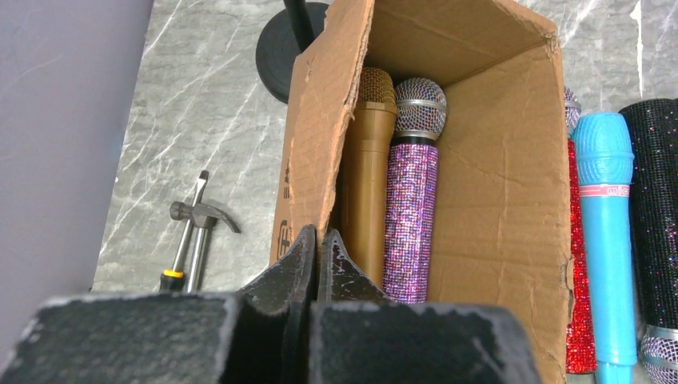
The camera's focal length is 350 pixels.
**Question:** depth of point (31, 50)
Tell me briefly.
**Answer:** Point (31, 50) sits 0.280 metres from the camera.

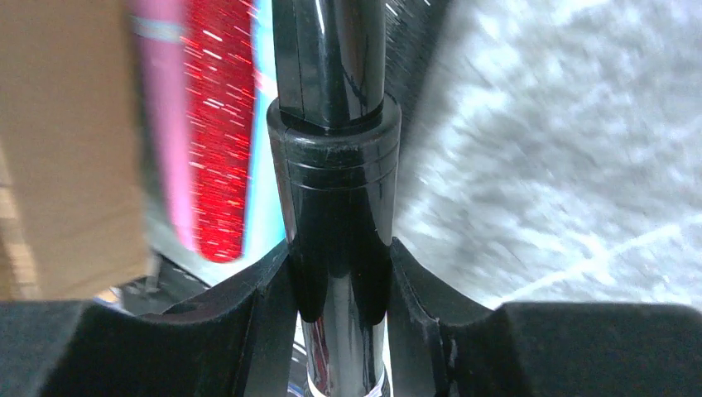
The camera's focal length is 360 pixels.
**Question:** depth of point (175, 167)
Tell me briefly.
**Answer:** Point (175, 167) sits 0.225 metres from the camera.

